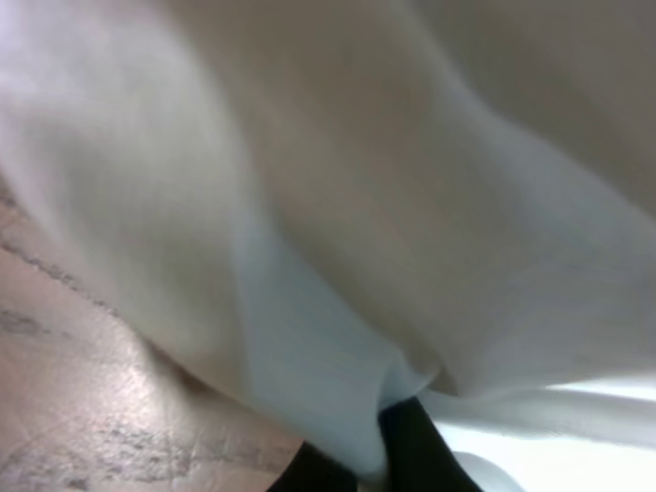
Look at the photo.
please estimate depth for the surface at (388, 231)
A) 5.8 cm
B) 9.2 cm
B)
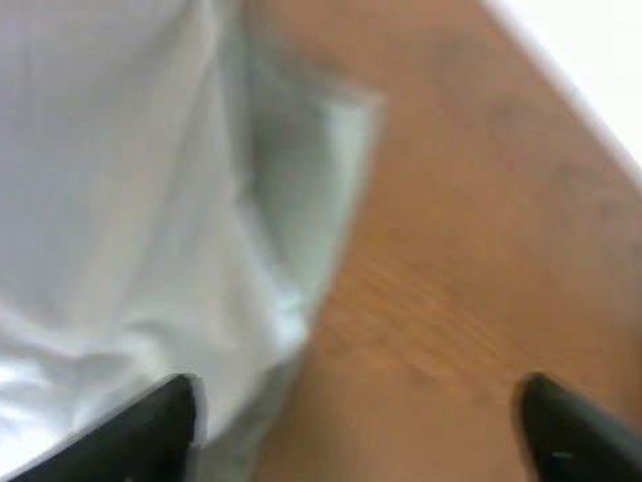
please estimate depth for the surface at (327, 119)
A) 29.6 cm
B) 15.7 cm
A)
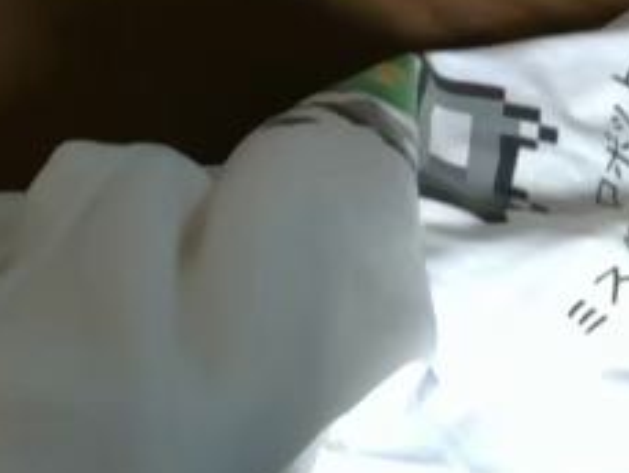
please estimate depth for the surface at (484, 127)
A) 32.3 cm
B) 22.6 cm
A)
